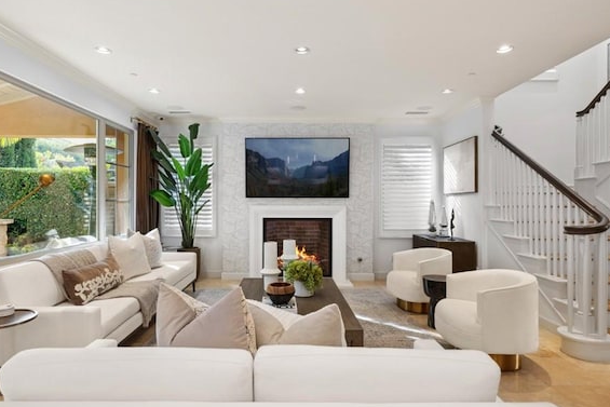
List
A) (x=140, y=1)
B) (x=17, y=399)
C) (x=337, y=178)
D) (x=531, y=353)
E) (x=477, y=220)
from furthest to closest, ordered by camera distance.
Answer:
(x=337, y=178), (x=477, y=220), (x=531, y=353), (x=140, y=1), (x=17, y=399)

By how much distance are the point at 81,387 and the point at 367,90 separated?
13.8ft

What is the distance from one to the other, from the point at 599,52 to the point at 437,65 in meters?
3.65

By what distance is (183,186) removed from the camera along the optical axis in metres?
5.95

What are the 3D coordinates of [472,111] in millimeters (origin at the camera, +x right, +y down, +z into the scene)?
(2265, -1244, 5274)

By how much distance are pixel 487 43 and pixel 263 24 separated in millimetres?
1857

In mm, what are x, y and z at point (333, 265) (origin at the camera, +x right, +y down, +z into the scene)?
(442, 974, 6140)

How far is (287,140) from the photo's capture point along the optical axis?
613cm

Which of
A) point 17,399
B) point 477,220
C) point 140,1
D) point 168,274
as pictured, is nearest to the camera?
point 17,399

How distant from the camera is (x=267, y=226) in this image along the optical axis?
625cm

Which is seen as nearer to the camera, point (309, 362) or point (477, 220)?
point (309, 362)

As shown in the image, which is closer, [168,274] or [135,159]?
[168,274]

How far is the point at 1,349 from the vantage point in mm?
2500

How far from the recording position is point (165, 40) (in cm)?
313

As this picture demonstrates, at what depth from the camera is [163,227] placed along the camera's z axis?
6312 millimetres

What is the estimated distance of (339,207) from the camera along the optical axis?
20.2 ft

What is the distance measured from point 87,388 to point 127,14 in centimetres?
249

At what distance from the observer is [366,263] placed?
624cm

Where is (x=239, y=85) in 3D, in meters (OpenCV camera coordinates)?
(-0.75, -1.34, 4.38)

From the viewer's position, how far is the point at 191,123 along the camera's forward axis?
630 centimetres

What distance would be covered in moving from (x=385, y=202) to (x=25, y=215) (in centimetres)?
481

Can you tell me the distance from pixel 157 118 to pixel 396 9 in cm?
466
